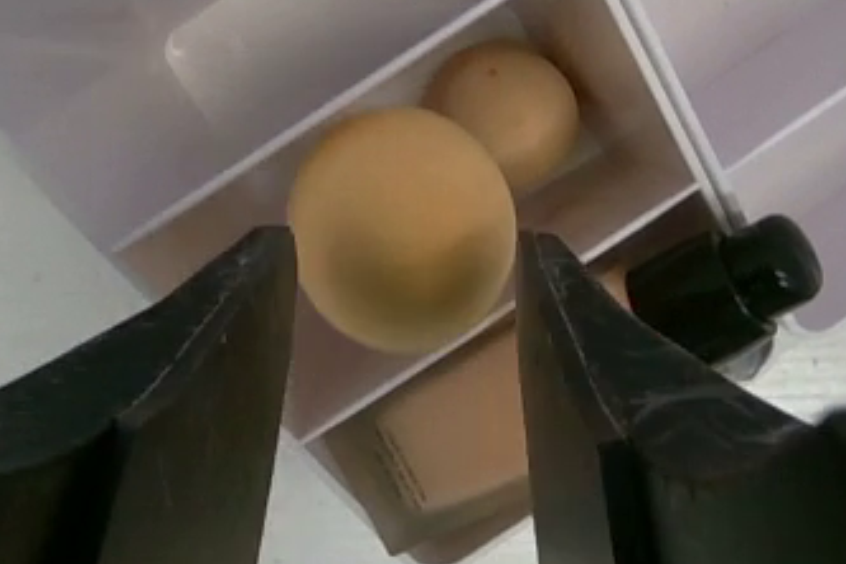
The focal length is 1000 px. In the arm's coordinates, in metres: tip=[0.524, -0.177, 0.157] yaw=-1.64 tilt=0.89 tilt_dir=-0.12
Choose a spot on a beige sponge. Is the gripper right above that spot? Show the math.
Beige sponge: at (397, 217)
Going straight down, the gripper lands at: (401, 243)
Gap right in the picture ≈ -0.001 m
Gap up in the picture ≈ 0.005 m
Picture right, in the arm's axes = (cos(yaw), sin(yaw)) = (cos(-1.64), sin(-1.64)) = (-0.069, -0.998)
Picture up, in the arm's axes = (-sin(yaw), cos(yaw)) = (0.998, -0.069)
Move = gap right * picture right + gap up * picture up = -0.001 * (-0.069, -0.998) + 0.005 * (0.998, -0.069) = (0.005, 0.001) m
Target = tip + move = (0.524, -0.177) + (0.005, 0.001) = (0.529, -0.176) m
Length of the move = sqrt(0.005^2 + 0.001^2) = 0.005 m
Lined up (within 0.02 m)? 0.005 < 0.02, so yes
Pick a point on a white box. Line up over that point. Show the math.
White box: at (52, 3)
Going straight down, the gripper lands at: (401, 243)
Gap right in the picture ≈ -0.059 m
Gap up in the picture ≈ 0.040 m
Picture right, in the arm's axes = (cos(yaw), sin(yaw)) = (cos(-1.64), sin(-1.64)) = (-0.069, -0.998)
Picture up, in the arm's axes = (-sin(yaw), cos(yaw)) = (0.998, -0.069)
Move = gap right * picture right + gap up * picture up = -0.059 * (-0.069, -0.998) + 0.040 * (0.998, -0.069) = (0.044, 0.056) m
Target = tip + move = (0.524, -0.177) + (0.044, 0.056) = (0.568, -0.121) m
Length of the move = sqrt(0.044^2 + 0.056^2) = 0.071 m
Lined up to begin with (within 0.02 m)? 0.071 >= 0.02, so no
